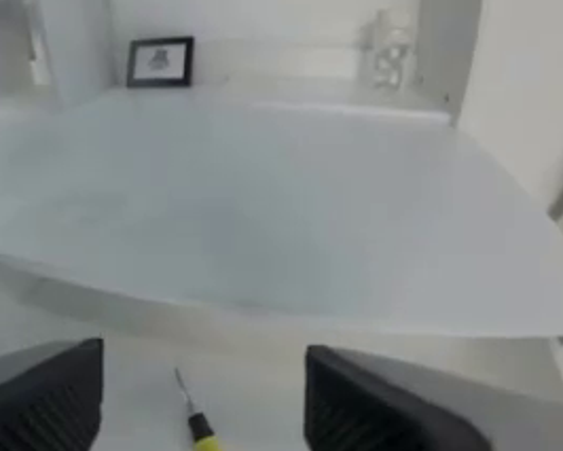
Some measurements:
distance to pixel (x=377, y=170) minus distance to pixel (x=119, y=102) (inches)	-6.6
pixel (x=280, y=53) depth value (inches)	24.4
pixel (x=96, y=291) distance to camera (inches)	13.3
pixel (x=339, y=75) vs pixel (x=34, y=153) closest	pixel (x=34, y=153)
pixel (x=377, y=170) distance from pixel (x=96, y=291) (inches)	14.0
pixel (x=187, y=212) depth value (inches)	10.6
